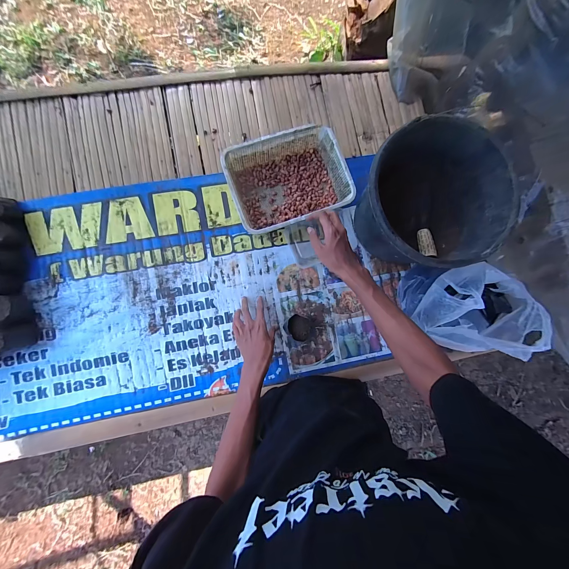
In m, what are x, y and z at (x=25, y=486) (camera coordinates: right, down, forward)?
(-1.196, 0.933, 1.193)

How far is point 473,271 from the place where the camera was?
0.52 meters

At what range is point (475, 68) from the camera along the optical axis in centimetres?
71.5

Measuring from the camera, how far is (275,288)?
0.66 meters

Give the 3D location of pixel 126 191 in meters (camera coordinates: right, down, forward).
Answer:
(-0.398, -0.235, 0.635)

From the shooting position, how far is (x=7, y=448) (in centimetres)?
56.7

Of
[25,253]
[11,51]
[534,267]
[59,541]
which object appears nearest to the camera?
[25,253]

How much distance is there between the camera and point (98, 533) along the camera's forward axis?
1.19m

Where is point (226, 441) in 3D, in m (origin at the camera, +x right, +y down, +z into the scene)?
(-0.100, 0.268, 0.435)

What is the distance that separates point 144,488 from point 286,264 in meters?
1.36

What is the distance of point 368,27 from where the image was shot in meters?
0.72

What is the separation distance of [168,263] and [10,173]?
0.44m

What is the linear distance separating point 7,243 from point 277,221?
24.12 inches

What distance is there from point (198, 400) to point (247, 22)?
207.7cm

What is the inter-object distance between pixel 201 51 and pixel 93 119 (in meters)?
1.32

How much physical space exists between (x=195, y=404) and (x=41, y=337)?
1.300 feet

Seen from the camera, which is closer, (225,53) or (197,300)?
(197,300)

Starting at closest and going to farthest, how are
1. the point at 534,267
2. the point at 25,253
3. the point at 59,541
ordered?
1. the point at 25,253
2. the point at 534,267
3. the point at 59,541

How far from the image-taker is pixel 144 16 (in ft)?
4.92

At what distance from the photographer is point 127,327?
619 millimetres

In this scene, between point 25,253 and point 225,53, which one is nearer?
point 25,253

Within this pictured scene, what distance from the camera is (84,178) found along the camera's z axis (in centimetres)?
63.9

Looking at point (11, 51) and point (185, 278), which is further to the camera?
point (11, 51)
